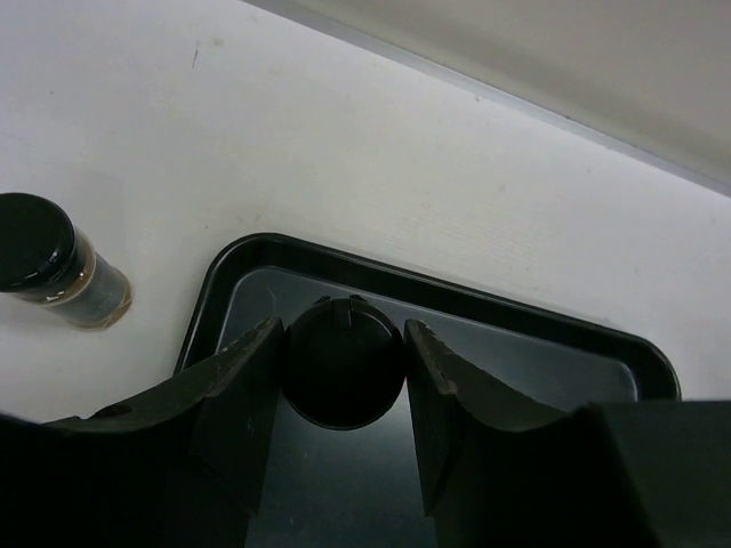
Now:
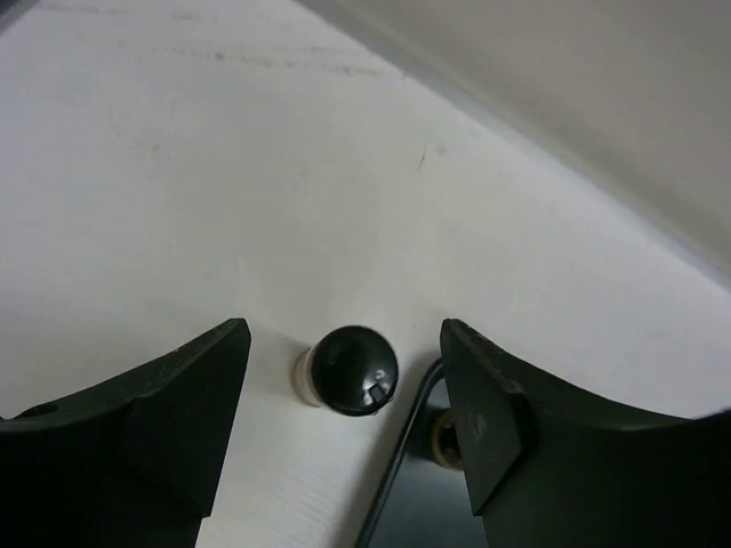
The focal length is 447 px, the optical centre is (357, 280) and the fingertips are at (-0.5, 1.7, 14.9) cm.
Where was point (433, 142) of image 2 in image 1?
[208, 33]
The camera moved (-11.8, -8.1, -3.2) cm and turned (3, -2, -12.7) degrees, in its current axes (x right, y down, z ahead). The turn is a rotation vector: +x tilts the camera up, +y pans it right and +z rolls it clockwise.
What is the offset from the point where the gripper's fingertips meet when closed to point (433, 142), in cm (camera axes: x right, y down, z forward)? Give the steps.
Same point in image 1: (208, 33)
Lens distortion: small
Without the rotation = (208, 33) rotated by (-3, 2, 12.7) degrees = (282, 41)
Shift in x = 282 - 433 = -151 px
Pixels from centre = 282 - 357 = -75 px
Depth = (focal length · move right - pixels from centre · move ahead) / shift = (447 · (-11.8) - (-75) · (-3.2)) / (-151) = (-5274.6 - 240) / (-151) = -5514.6 / (-151) = 36.5 cm
Right of the camera ≈ 6.3 cm
Down from the camera ≈ -11.4 cm
Offset = (right, down, depth) - fingertips = (6.3, -11.4, 36.5) - (-0.5, 1.7, 14.9) = (6.8, -13.1, 21.6) cm
Between the fingers? no
